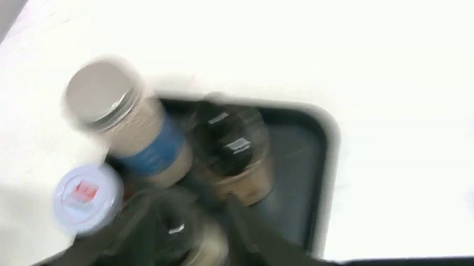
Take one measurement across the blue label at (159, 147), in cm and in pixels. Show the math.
Real size ~ 5.8 cm
Edge pixels: (135, 170), (179, 130)
Size in pixels = sqrt((179 - 135)**2 + (170 - 130)**2) = 59 px
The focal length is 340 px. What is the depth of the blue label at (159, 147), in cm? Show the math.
Distance from the camera = focal length * real size / size in pixels = 340 * 5.8 / 59 = 33.4 cm
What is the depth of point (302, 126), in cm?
35.4
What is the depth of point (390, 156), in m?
0.323
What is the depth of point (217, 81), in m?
0.412
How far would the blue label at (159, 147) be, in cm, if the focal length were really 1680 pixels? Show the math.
Distance from the camera = focal length * real size / size in pixels = 1680 * 5.8 / 59 = 165.2 cm
